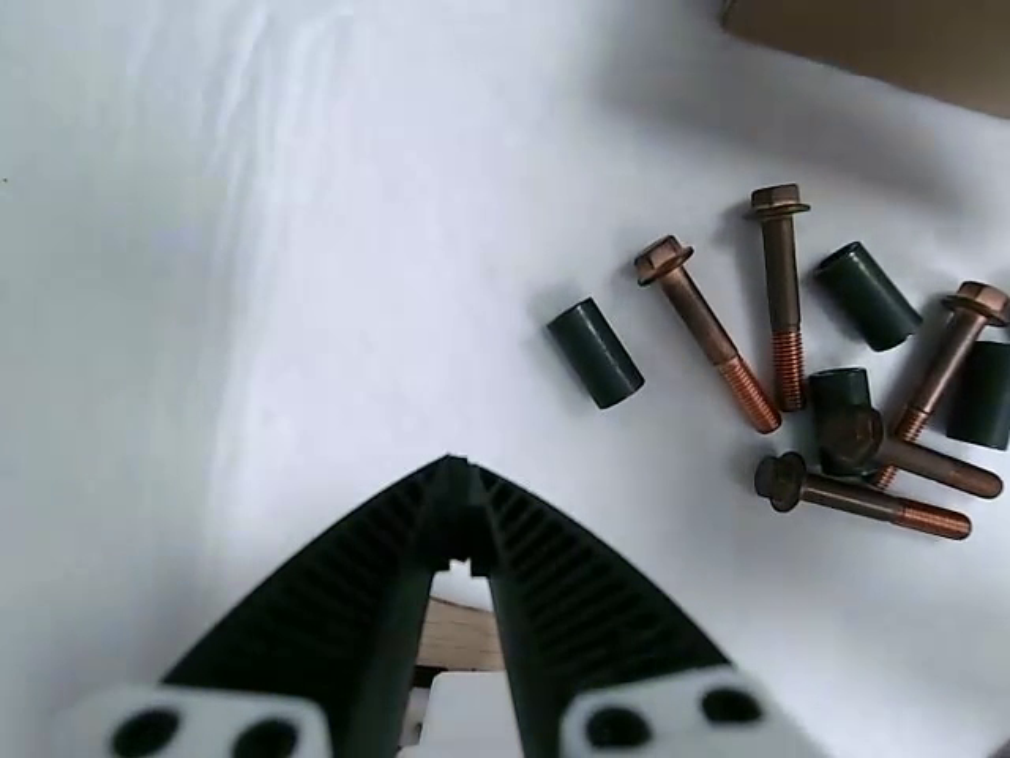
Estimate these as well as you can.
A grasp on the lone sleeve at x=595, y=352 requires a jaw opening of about 1.8 cm.
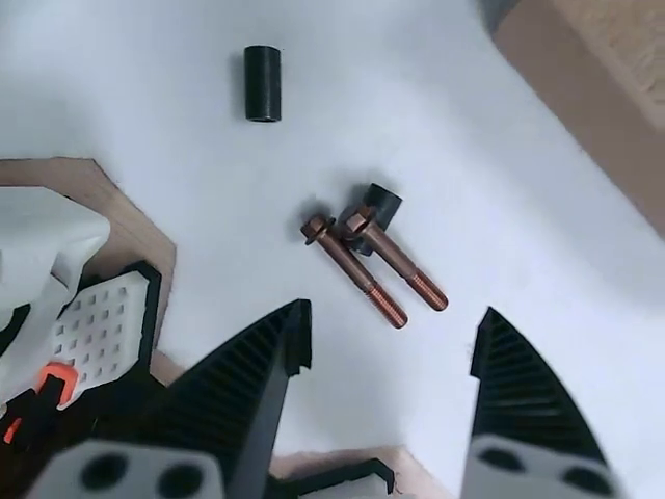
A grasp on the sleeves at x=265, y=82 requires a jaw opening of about 1.7 cm.
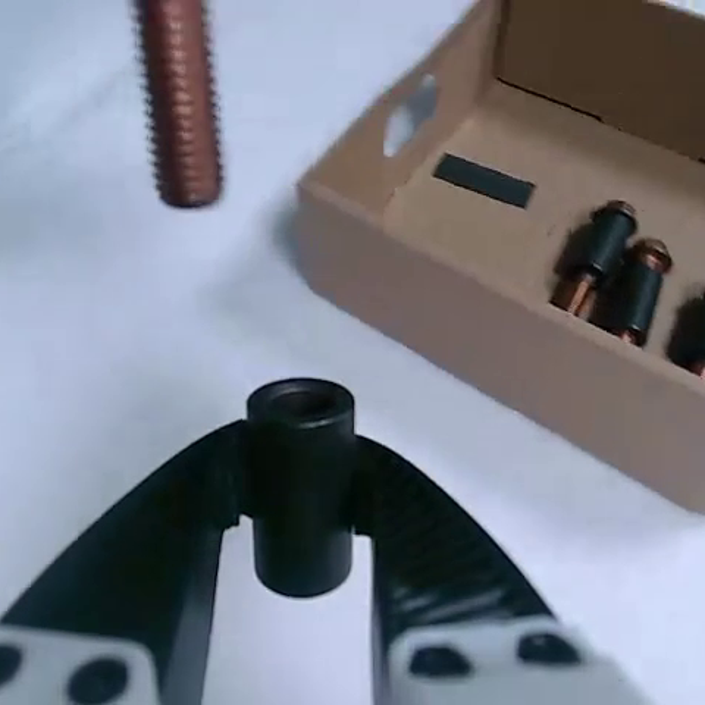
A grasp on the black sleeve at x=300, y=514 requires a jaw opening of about 2.0 cm.
